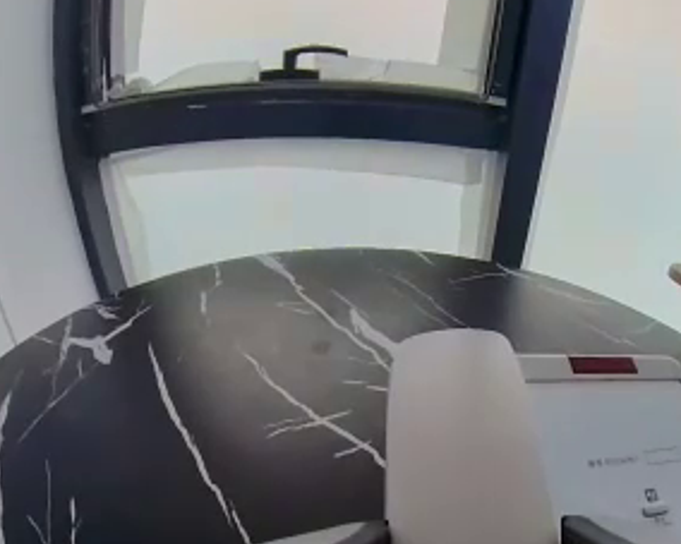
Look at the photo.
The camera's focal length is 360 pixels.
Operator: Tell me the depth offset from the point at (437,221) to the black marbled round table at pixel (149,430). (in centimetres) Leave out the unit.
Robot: -57.3
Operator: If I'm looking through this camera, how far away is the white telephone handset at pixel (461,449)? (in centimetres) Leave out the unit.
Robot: 8.6
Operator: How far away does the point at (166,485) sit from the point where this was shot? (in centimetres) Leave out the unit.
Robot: 19.3
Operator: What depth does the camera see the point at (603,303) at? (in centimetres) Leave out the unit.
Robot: 33.5
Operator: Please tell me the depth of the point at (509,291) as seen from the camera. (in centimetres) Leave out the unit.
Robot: 37.2
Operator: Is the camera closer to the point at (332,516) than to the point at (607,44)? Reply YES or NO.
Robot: YES
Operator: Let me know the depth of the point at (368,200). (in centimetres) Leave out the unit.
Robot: 80.9
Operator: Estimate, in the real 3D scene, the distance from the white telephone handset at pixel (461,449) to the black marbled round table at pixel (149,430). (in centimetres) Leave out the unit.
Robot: 22.6
